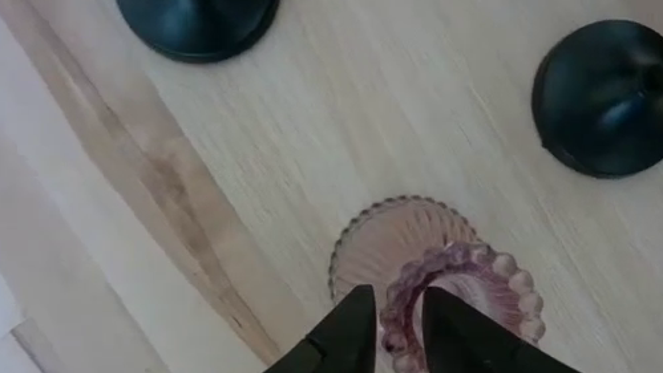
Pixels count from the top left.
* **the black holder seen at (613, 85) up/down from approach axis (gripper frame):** 5 centimetres up.
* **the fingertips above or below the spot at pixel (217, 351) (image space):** Above.
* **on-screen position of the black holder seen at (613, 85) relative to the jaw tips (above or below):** Above.
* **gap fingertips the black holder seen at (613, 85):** 17 centimetres.
